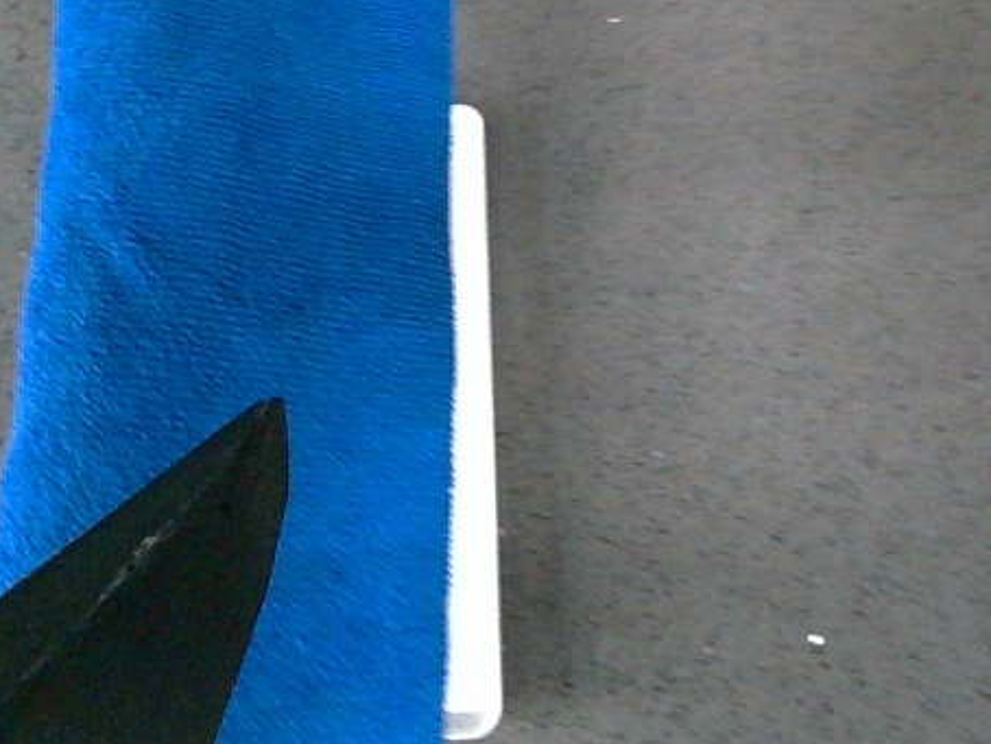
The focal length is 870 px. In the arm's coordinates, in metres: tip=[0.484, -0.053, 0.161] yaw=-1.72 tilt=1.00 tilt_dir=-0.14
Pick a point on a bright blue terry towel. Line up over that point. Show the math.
Bright blue terry towel: pixel (241, 228)
Where the gripper would land: (576, 616)
Gap right in the picture ~ -0.085 m
Gap up in the picture ~ 0.071 m
Picture right, in the arm's axes = (cos(yaw), sin(yaw)) = (cos(-1.72), sin(-1.72)) = (-0.149, -0.989)
Picture up, in the arm's axes = (-sin(yaw), cos(yaw)) = (0.989, -0.149)
Move = gap right * picture right + gap up * picture up = -0.085 * (-0.149, -0.989) + 0.071 * (0.989, -0.149) = (0.083, 0.073) m
New position = tip + move = (0.484, -0.053) + (0.083, 0.073) = (0.567, 0.020) m
Distance to move = sqrt(0.083**2 + 0.073**2) = 0.111 m
Lined up already (within 0.02 m)? 0.111 >= 0.02, so no
